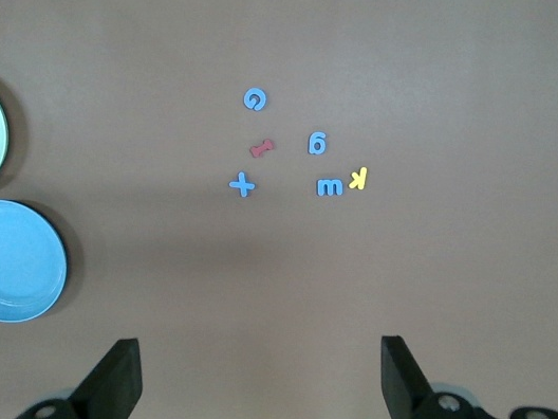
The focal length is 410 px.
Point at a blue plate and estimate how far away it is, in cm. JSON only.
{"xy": [5, 251], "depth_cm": 64.5}
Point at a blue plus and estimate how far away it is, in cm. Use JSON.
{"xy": [245, 186], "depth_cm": 62.1}
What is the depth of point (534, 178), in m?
0.605
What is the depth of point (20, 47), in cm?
60.3
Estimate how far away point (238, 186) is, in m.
0.622
